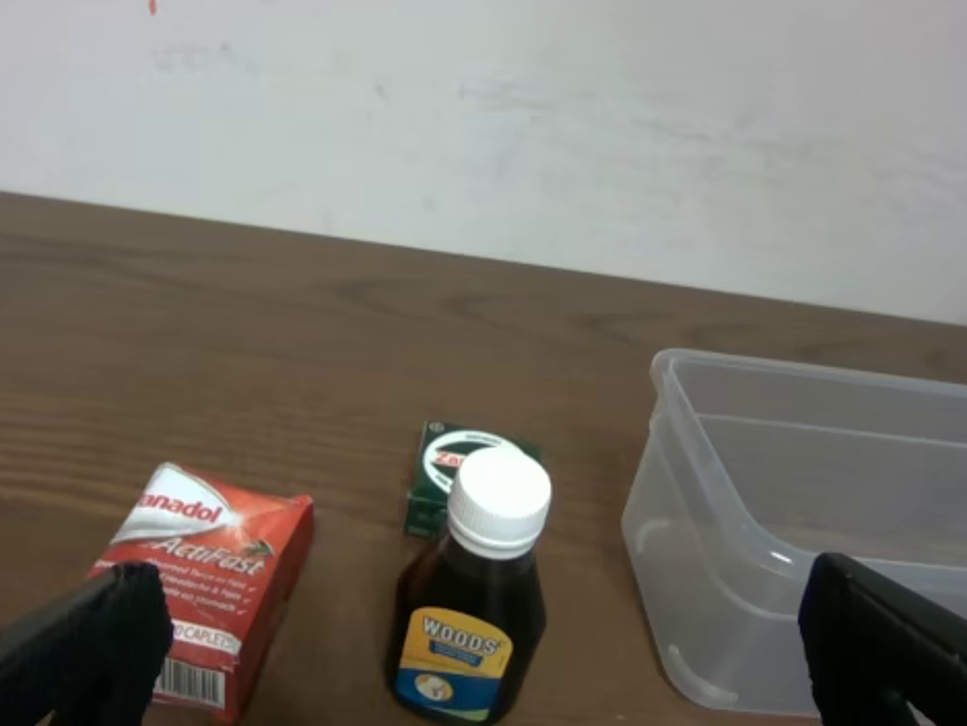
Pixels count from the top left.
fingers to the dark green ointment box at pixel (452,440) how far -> 249 millimetres
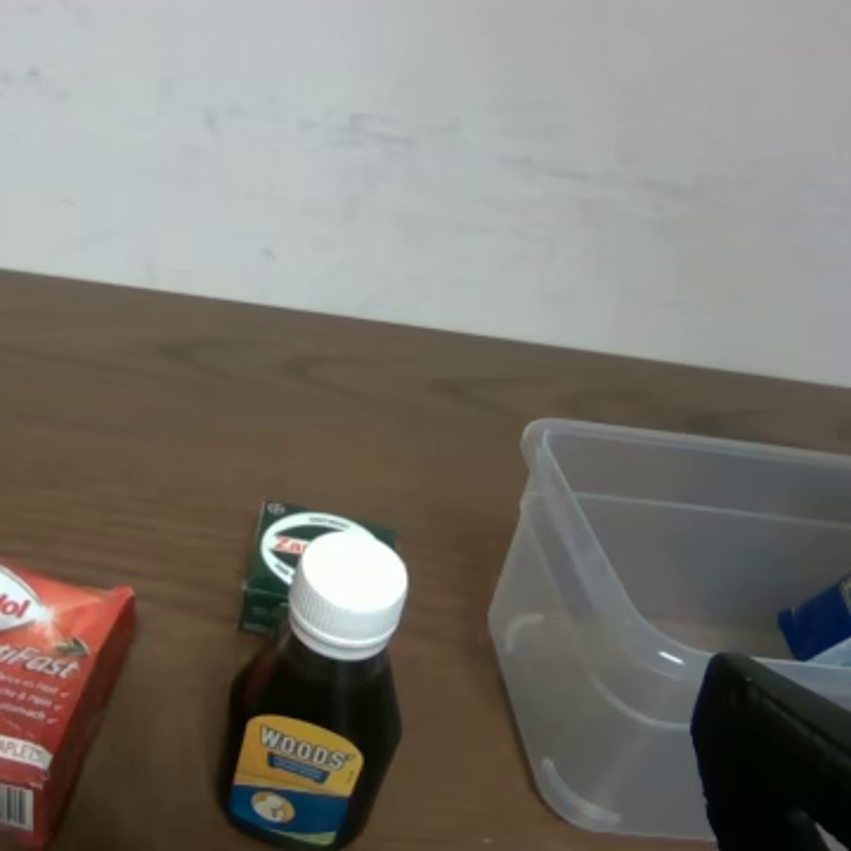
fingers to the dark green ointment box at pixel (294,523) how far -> 249 millimetres
